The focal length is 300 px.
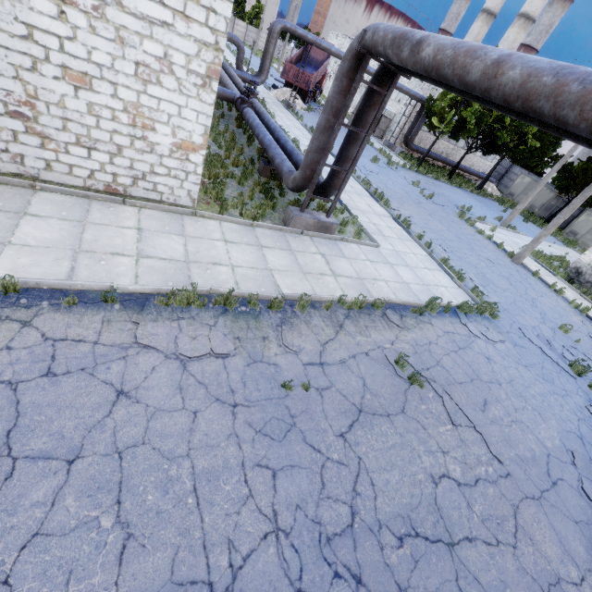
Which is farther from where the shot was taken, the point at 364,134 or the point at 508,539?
the point at 364,134

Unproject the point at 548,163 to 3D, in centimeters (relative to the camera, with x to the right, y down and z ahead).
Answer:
(3720, -1959, 4369)

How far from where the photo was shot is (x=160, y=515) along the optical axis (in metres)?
3.34

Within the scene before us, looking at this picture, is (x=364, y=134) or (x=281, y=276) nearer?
(x=281, y=276)

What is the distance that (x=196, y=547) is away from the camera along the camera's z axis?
326cm

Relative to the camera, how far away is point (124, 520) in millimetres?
3199

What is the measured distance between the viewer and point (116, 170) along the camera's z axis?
23.4 feet

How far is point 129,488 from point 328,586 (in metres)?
2.57

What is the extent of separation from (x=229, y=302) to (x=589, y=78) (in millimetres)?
5919

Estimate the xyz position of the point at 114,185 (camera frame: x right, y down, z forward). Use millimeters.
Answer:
(-4512, -2744, 7348)

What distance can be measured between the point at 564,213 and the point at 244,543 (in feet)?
65.4

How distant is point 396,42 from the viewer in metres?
5.81

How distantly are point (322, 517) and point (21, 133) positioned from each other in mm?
8981

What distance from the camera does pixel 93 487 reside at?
330 cm

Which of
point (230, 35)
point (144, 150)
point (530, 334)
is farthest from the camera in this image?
point (230, 35)

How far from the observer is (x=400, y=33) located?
18.9 feet

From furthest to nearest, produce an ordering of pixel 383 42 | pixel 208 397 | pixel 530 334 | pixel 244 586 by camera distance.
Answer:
pixel 530 334, pixel 383 42, pixel 208 397, pixel 244 586

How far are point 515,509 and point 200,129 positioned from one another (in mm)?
10008

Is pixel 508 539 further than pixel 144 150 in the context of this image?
No

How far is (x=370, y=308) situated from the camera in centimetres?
802

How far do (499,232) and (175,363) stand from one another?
82.0 ft

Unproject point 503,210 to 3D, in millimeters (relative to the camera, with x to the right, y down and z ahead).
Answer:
(20926, -8622, 29828)

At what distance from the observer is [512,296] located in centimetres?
1297
